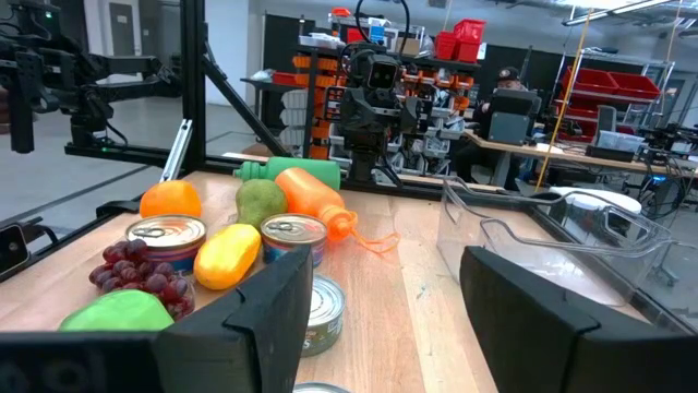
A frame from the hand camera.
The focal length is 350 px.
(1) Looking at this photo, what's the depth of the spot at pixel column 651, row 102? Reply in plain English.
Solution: Along the camera's viewing axis, the spot at pixel column 651, row 102 is 362.1 centimeters out.
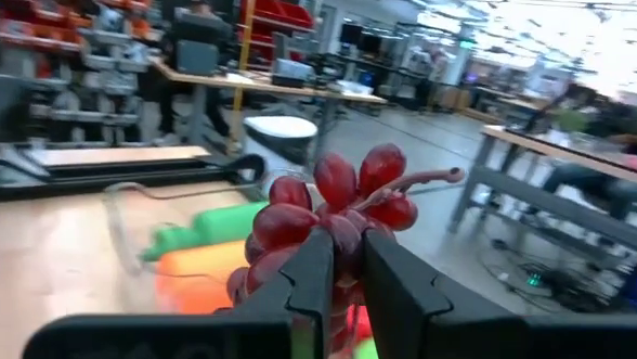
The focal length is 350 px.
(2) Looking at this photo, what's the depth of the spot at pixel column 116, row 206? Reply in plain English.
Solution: Along the camera's viewing axis, the spot at pixel column 116, row 206 is 50.9 centimeters out.
